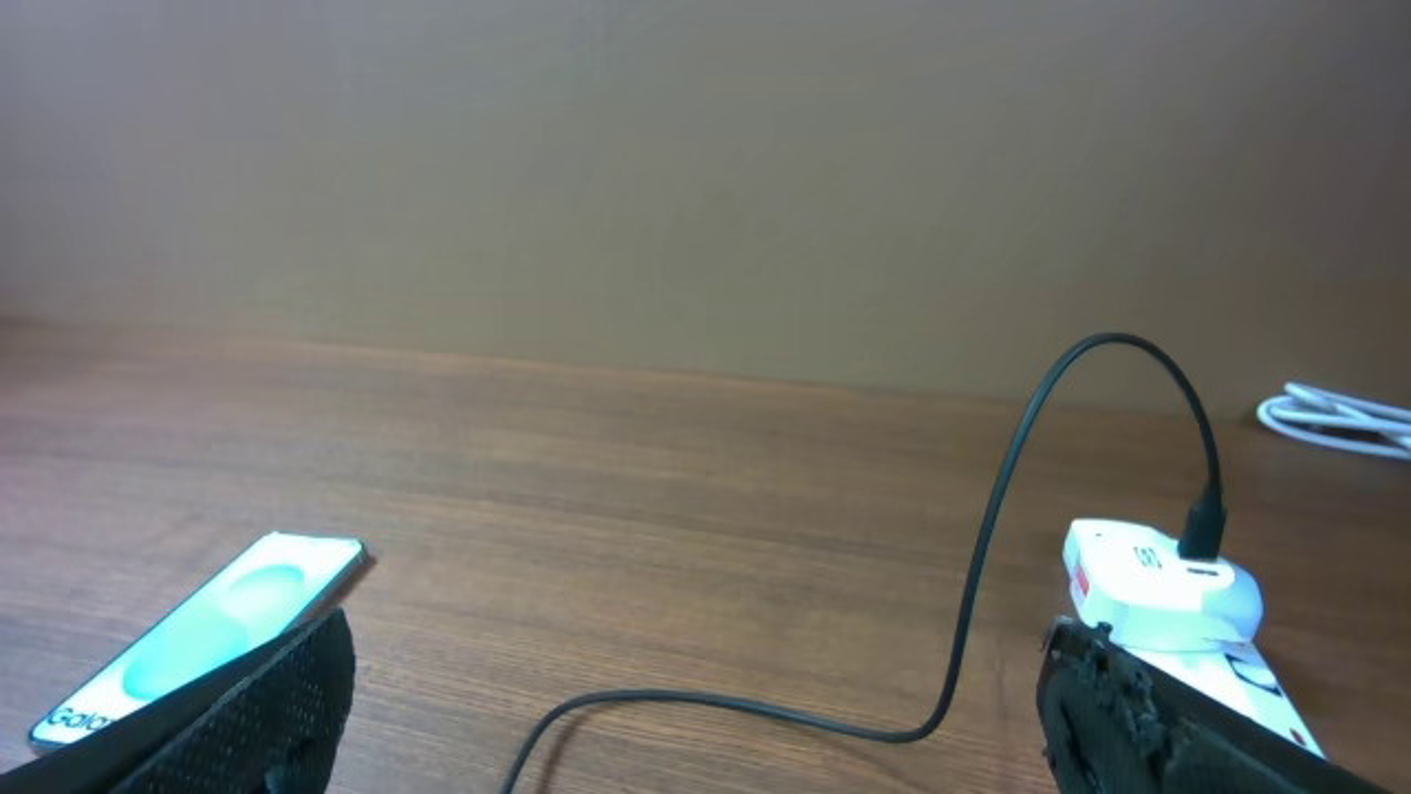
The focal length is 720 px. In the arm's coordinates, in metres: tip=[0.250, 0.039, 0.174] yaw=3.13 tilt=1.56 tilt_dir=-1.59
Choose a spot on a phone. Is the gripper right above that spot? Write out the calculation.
Phone: pixel (267, 592)
Where the gripper would land: below the image
Gap right in the image ≈ -0.223 m
Gap up in the image ≈ 0.216 m
Image right, in the arm's axes = (cos(yaw), sin(yaw)) = (cos(3.13), sin(3.13)) = (-1.000, 0.012)
Image up, in the arm's axes = (-sin(yaw), cos(yaw)) = (-0.012, -1.000)
Move = gap right × image right + gap up × image up = -0.223 × (-1.000, 0.012) + 0.216 × (-0.012, -1.000) = (0.220, -0.219) m
Goal = tip + move = (0.250, 0.039) + (0.220, -0.219) = (0.470, -0.180) m
Distance to move = √(0.220² + (-0.219)²) = 0.310 m
Lined up (within 0.02 m)? 0.310 ≥ 0.02, so no
